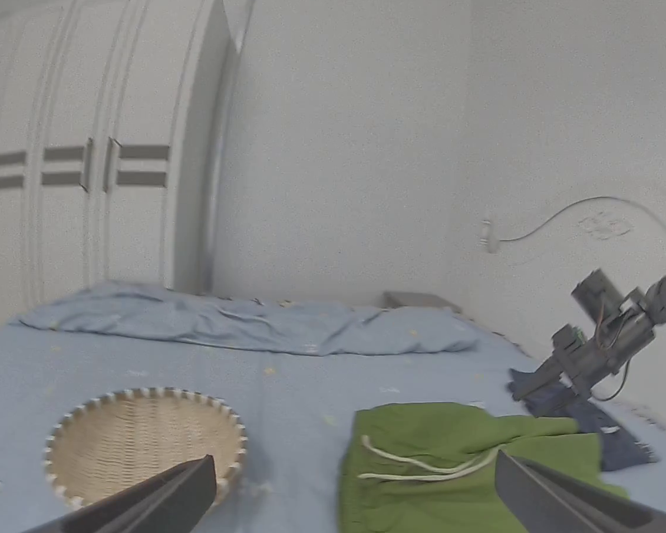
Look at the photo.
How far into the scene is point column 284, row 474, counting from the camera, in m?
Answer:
about 0.39 m
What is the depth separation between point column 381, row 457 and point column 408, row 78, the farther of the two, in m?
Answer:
about 1.50 m
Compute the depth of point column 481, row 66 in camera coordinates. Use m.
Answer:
about 1.74 m
